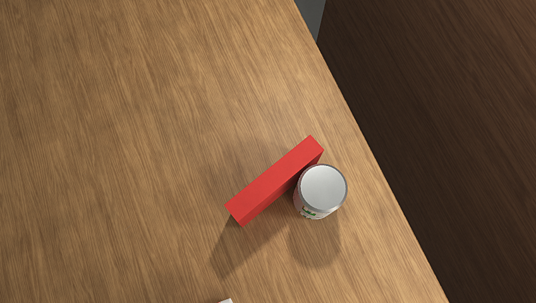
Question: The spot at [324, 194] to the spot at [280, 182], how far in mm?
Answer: 67

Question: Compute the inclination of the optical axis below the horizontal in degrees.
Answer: 74

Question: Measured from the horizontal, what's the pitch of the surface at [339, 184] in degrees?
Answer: 0

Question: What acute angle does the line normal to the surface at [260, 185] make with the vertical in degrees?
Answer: 0

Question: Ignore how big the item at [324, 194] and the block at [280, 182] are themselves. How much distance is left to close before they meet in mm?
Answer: 4

